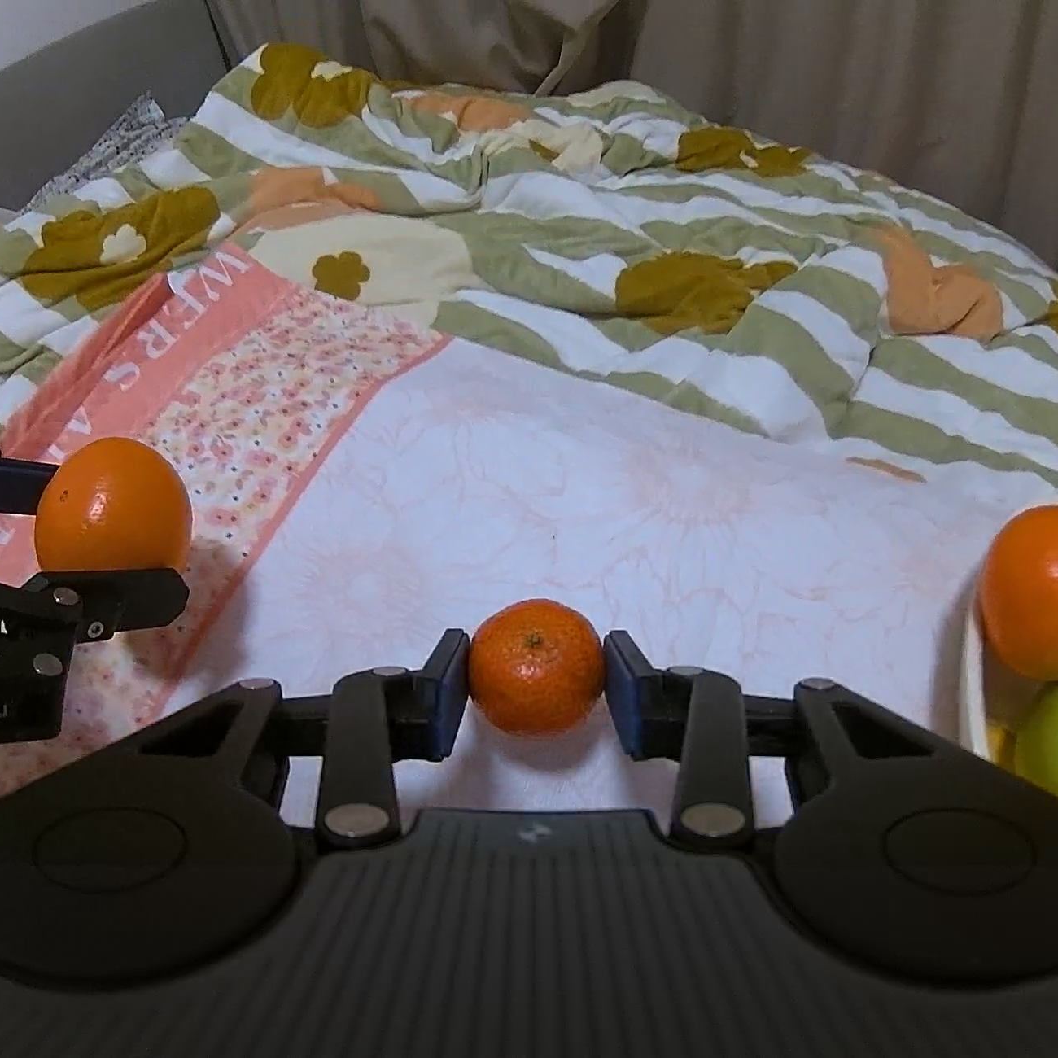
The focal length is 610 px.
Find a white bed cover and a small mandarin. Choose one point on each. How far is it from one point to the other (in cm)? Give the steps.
White bed cover: at (606, 522), depth ≈ 22.7 cm
Small mandarin: at (537, 666), depth ≈ 13.0 cm
Gap across the image ≈ 3.9 cm
Depth gap = 22.7 - 13.0 = 9.7 cm
Total distance = sqrt(gap across the image^2 + depth gap^2) = sqrt(3.9^2 + 9.7^2) = 10.5 cm
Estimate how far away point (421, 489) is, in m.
0.239
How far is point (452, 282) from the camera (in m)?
0.618
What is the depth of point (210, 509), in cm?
23.5
